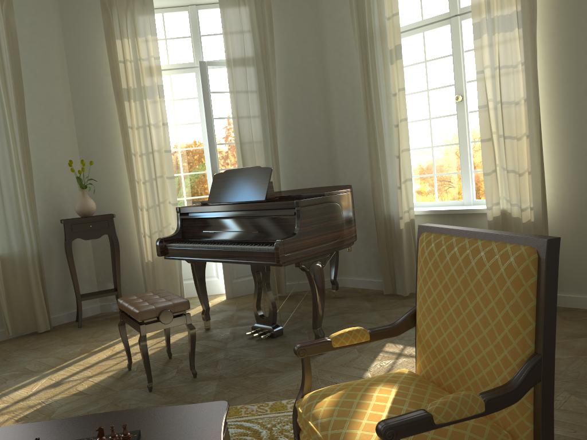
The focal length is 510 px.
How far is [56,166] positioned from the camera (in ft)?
17.9

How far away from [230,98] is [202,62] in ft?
1.79

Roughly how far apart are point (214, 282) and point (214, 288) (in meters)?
0.07

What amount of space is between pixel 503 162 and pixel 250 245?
230 centimetres

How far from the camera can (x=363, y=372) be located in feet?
11.0

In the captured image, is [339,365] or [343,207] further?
[343,207]

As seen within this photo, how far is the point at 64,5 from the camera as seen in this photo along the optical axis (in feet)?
18.1

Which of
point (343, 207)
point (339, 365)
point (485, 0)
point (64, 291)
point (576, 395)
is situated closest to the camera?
point (576, 395)

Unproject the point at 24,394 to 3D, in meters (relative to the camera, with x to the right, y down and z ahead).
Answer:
(-1.88, 1.22, 3.57)

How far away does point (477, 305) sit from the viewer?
1.61m

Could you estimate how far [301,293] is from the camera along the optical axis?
5.77 metres

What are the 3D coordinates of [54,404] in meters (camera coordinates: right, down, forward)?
(-1.57, 1.21, 3.33)

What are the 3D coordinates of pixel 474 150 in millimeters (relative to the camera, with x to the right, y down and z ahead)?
(1774, -675, 4970)

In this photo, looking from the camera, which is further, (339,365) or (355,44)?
(355,44)

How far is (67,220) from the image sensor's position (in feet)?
16.9

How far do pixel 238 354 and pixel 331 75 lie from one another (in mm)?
3248

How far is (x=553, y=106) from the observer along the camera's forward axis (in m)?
4.16

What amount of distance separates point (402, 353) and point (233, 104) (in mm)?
3235

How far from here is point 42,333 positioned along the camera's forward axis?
17.0ft

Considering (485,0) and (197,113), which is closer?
(485,0)

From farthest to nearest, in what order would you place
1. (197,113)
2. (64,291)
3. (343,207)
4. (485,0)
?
(197,113) → (64,291) → (485,0) → (343,207)

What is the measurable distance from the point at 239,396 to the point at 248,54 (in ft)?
12.1

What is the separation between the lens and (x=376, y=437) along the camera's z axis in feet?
4.73
